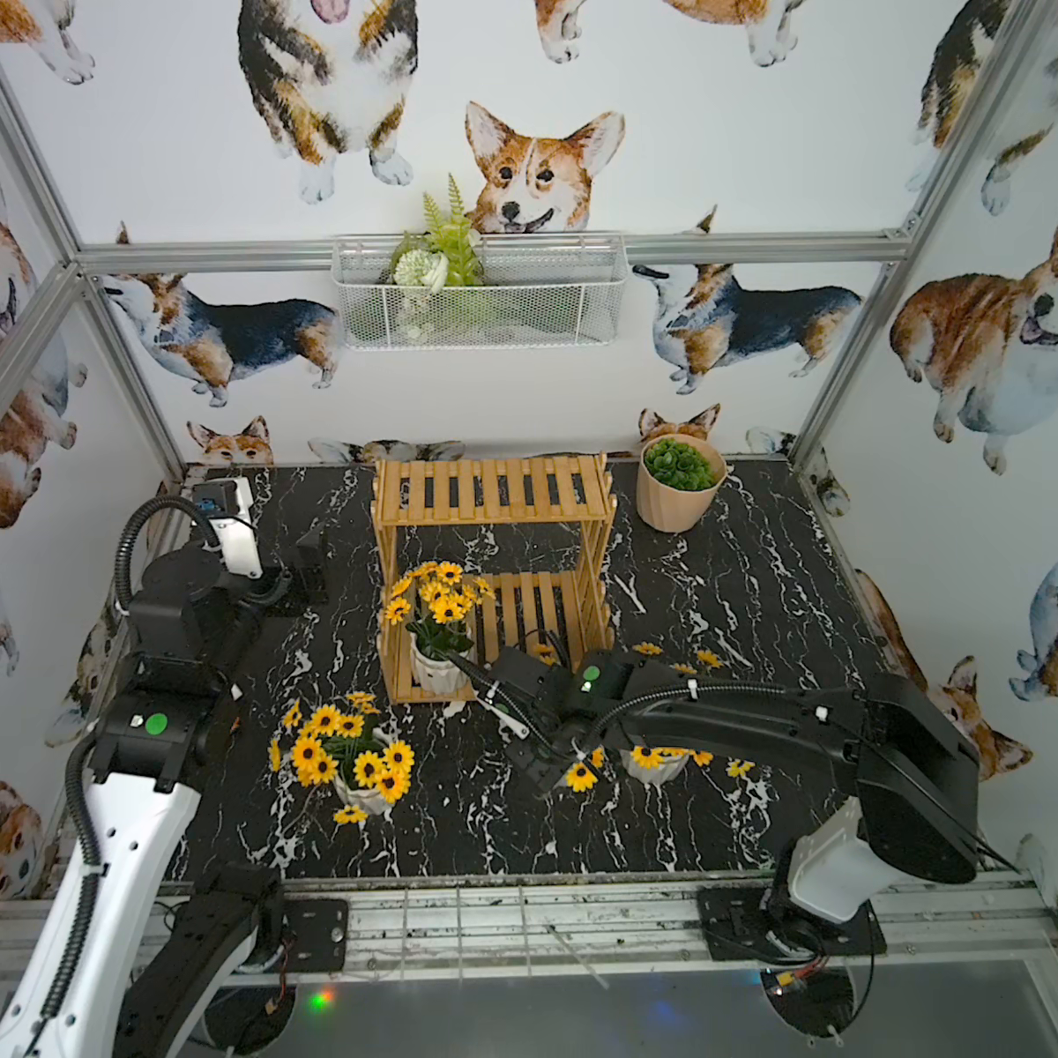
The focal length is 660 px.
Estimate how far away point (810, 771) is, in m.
0.480
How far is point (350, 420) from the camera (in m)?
1.220
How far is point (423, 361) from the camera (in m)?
1.116
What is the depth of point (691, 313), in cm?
106.1
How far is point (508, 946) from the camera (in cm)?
74.7
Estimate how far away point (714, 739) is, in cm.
51.9
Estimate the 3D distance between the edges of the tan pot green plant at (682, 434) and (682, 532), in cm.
16.6
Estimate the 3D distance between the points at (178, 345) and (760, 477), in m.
1.047
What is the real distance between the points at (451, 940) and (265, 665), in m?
0.448
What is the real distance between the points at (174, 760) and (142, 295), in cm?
79.6
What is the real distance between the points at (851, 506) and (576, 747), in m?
0.852
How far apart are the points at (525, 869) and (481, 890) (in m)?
0.059
